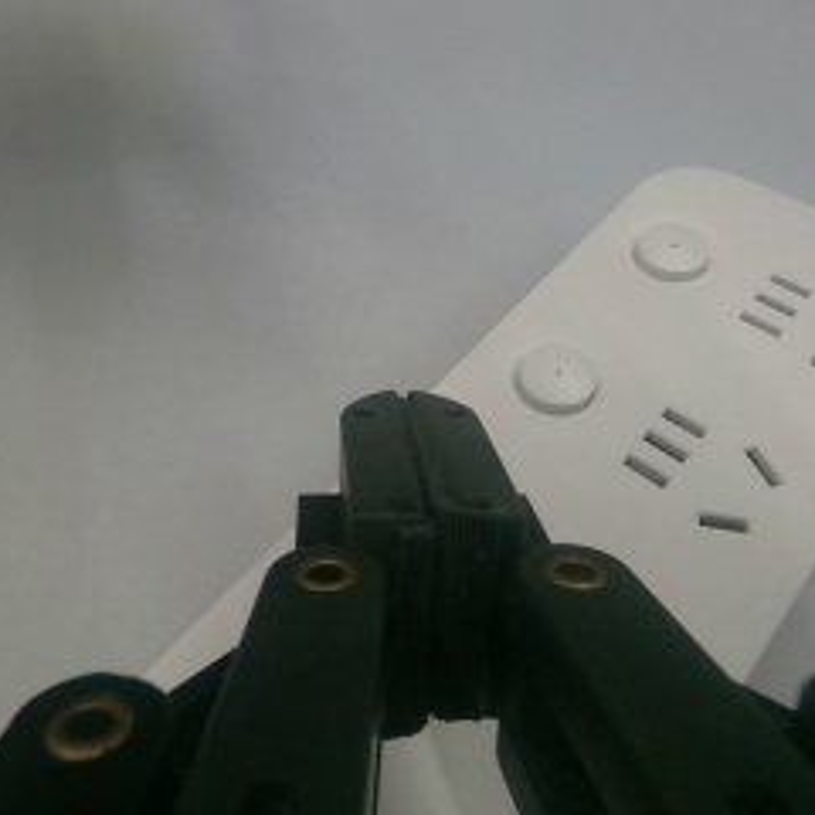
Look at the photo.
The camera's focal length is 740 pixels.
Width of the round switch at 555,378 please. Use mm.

14 mm

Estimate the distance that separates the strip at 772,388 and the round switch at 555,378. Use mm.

39 mm

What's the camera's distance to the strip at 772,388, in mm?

135 mm

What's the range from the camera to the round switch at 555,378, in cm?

13.8 cm

